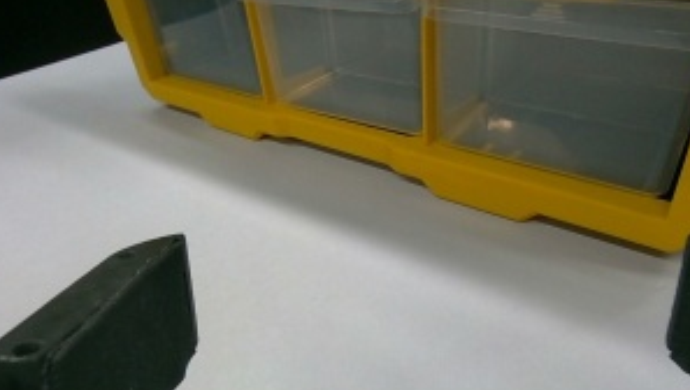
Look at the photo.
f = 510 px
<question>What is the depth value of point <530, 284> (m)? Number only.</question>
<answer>0.207</answer>
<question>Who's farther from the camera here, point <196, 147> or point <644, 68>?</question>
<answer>point <196, 147></answer>
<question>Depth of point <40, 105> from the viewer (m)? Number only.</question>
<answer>0.452</answer>
